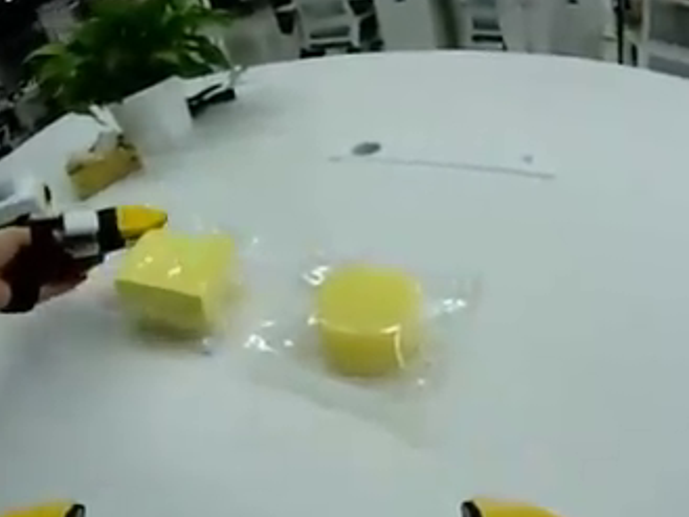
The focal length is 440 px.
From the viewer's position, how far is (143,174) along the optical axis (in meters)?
0.71

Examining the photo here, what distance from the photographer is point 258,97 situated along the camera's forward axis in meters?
0.93

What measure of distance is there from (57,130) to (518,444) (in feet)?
5.71

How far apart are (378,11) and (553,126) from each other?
9.054 feet

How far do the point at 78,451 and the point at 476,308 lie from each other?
0.34 m

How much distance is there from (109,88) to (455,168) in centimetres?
60.7

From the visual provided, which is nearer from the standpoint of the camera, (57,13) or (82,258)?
(82,258)

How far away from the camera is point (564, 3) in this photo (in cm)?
227.6

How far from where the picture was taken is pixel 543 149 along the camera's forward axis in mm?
524

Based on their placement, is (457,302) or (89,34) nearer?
(457,302)

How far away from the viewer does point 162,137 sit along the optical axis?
0.77 meters

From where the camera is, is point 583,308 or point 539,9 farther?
point 539,9

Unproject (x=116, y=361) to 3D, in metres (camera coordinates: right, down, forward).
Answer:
(-0.207, 0.091, 0.358)

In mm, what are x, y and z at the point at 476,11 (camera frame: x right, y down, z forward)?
(959, -1704, 2623)

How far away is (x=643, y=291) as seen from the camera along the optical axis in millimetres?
313

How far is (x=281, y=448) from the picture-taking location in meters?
0.27

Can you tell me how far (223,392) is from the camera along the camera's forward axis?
1.024 ft

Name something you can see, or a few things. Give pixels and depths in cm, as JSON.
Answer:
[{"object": "square block", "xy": [179, 279], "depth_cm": 35.3}, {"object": "potted plant", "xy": [132, 51], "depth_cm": 65.3}, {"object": "yellow box", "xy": [97, 166], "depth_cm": 68.9}, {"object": "round block", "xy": [367, 319], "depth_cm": 29.4}, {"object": "white table", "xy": [646, 344], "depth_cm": 27.5}]
